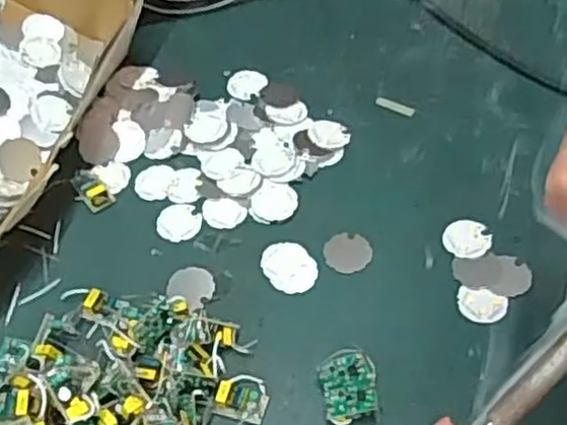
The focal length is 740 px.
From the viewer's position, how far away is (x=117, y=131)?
1.442 feet

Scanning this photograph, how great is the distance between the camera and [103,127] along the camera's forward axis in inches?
17.40

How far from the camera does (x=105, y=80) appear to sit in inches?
18.43

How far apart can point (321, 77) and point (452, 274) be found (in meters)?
0.16

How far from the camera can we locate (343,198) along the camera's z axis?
1.352ft

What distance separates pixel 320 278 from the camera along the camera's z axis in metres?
0.38

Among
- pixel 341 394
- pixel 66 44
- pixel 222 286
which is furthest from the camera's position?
pixel 66 44

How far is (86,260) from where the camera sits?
39.4cm

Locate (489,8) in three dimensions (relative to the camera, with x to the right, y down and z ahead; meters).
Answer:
(0.136, -0.134, 0.498)

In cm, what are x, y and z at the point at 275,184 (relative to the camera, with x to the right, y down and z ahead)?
(-0.4, -1.6, 41.7)

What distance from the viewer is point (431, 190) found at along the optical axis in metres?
0.41

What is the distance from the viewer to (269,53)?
0.49 meters

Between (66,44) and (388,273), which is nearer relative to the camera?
(388,273)

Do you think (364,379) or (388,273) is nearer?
(364,379)

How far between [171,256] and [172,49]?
6.41 inches

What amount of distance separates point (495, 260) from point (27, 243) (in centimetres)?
25.0

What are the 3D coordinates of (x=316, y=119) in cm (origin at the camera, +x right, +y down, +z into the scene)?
(2.0, -5.5, 44.8)

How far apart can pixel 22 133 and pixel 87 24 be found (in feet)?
0.33

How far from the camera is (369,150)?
43.5 centimetres

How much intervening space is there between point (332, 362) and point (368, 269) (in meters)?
0.07

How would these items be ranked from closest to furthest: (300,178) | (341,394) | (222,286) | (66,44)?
(341,394), (222,286), (300,178), (66,44)

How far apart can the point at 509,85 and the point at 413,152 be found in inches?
3.14

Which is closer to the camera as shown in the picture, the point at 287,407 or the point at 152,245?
the point at 287,407
